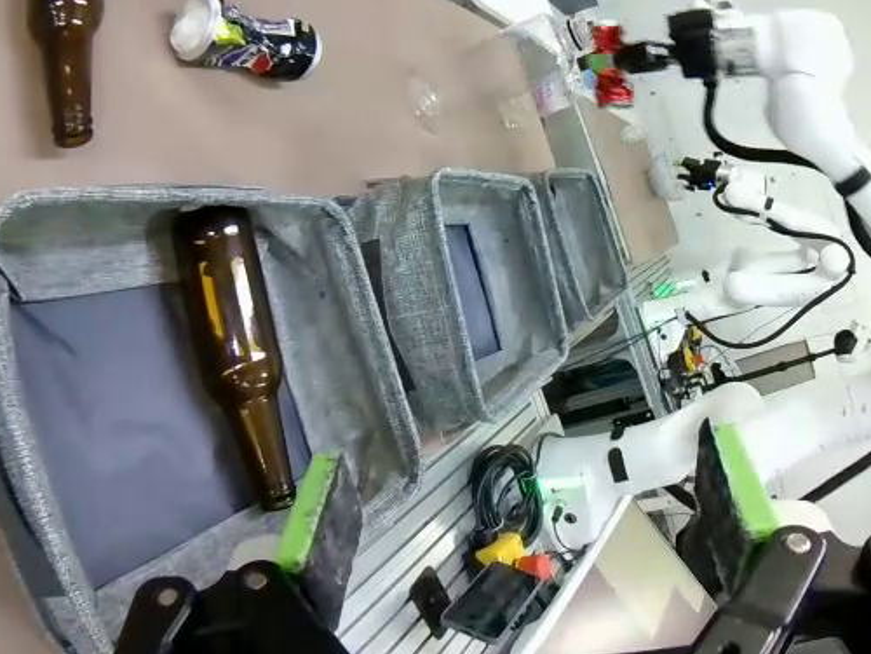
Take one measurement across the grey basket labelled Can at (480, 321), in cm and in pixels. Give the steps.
Actual size ≈ 22.4 cm
Opposite edges: (433, 175), (510, 414)
Apparent size = √((510 - 433)² + (414 - 175)²) = 251 px
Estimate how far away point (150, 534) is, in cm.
30.5
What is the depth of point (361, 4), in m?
0.703
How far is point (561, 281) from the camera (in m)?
0.844
